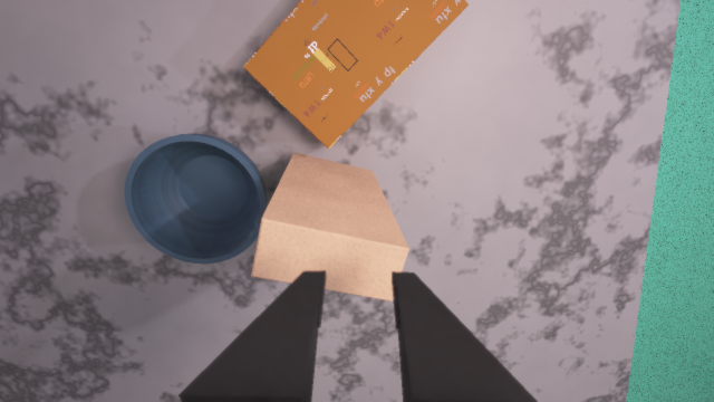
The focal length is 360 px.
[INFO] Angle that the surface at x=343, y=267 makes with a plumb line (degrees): 90°
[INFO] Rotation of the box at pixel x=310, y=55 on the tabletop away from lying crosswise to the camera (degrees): 45°
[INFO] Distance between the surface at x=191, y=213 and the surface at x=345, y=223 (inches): 7.5 inches
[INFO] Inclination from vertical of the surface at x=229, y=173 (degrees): 90°
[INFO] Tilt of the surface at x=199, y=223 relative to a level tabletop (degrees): 46°
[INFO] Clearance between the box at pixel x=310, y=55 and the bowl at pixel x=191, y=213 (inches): 1.8 inches
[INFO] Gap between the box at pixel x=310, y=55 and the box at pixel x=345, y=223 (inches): 0.6 inches
